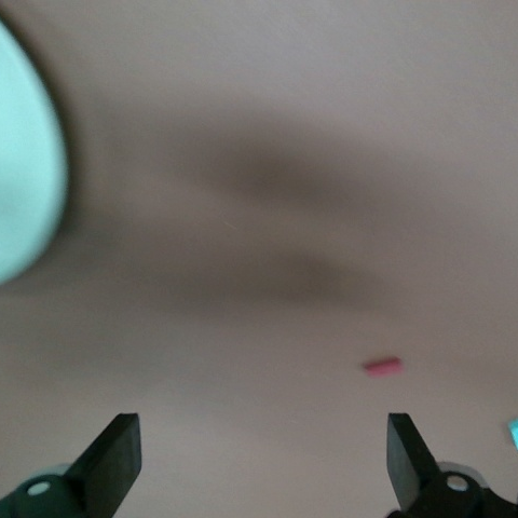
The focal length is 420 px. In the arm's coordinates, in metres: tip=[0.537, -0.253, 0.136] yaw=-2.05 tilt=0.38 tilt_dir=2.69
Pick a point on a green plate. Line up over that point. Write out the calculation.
Green plate: pixel (3, 146)
Where the gripper would land: (272, 259)
Error right in the image ≈ -0.158 m
Error up in the image ≈ 0.083 m
Image right, in the arm's axes = (cos(yaw), sin(yaw)) = (cos(-2.05), sin(-2.05)) = (-0.461, -0.887)
Image up, in the arm's axes = (-sin(yaw), cos(yaw)) = (0.887, -0.461)
Move = error right · image right + error up · image up = -0.158 · (-0.461, -0.887) + 0.083 · (0.887, -0.461) = (0.146, 0.102) m
Goal = tip + move = (0.537, -0.253) + (0.146, 0.102) = (0.683, -0.151) m
Distance to move = √(0.146² + 0.102²) = 0.178 m
Already lined up (within 0.02 m)? 0.178 ≥ 0.02, so no
